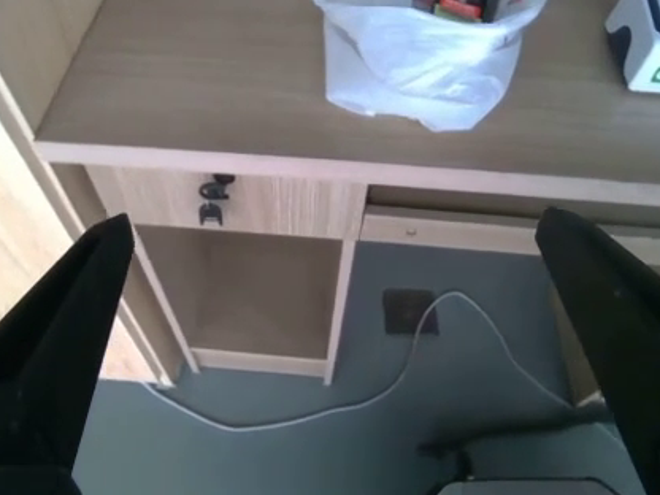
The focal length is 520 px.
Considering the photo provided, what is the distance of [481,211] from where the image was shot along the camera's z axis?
0.57 metres

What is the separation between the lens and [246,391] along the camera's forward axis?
1.04 metres

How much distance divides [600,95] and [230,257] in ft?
2.39

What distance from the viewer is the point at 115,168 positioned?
50.7 centimetres

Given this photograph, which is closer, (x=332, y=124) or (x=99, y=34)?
(x=332, y=124)

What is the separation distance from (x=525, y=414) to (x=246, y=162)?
2.734 feet

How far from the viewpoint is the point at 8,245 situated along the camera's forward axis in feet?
1.90

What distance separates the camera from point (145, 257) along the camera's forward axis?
67.8 centimetres

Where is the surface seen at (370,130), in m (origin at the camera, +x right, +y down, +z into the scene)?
(0.035, -0.105, 0.489)

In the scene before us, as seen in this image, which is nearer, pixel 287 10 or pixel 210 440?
pixel 287 10

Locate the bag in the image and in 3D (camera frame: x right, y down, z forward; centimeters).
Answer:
[427, 43], at (7.6, -16.1, 43.0)

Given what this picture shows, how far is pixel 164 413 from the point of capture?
3.293ft

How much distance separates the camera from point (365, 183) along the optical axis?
1.686 ft

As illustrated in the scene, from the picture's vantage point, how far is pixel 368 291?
3.887ft

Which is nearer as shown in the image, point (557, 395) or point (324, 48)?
point (324, 48)

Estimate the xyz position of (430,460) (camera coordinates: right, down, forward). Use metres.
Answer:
(0.181, 0.390, 0.990)

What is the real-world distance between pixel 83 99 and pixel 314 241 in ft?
2.16

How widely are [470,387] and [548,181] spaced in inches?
27.16
